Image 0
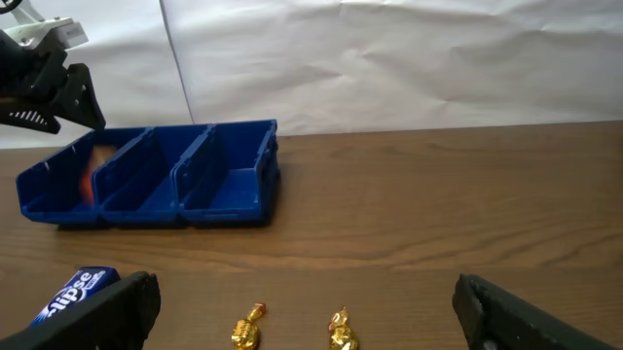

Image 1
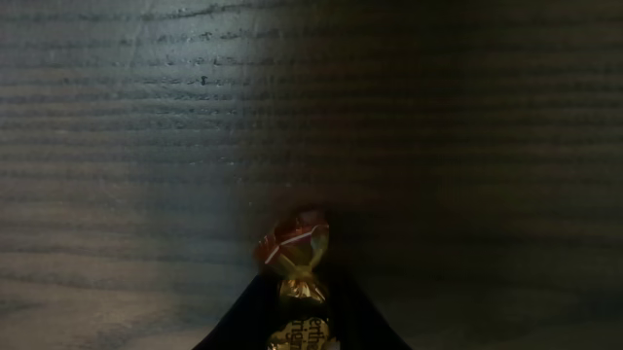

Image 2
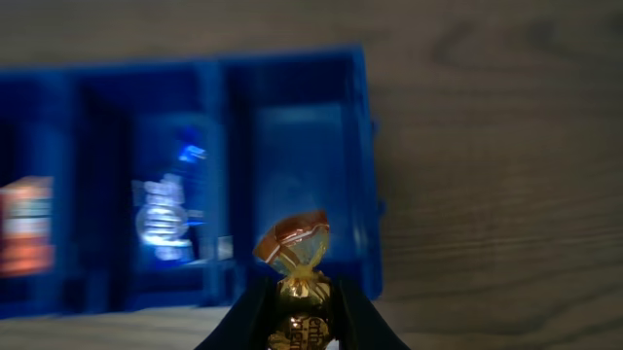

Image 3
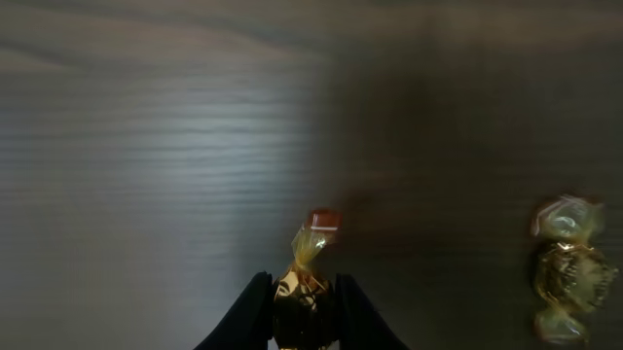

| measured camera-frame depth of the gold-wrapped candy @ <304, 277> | 9 cm |
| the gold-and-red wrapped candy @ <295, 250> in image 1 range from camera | 8 cm |
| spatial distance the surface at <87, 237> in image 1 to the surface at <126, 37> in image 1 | 6 cm |
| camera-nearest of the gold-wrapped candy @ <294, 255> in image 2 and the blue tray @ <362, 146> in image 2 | The gold-wrapped candy |
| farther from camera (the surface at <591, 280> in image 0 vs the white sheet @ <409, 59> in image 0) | The white sheet @ <409, 59> in image 0 |
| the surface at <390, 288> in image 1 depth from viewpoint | 9 cm |
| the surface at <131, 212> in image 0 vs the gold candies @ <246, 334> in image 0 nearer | The gold candies @ <246, 334> in image 0 |
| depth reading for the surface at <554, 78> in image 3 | 11 cm |
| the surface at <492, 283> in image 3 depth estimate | 12 cm |
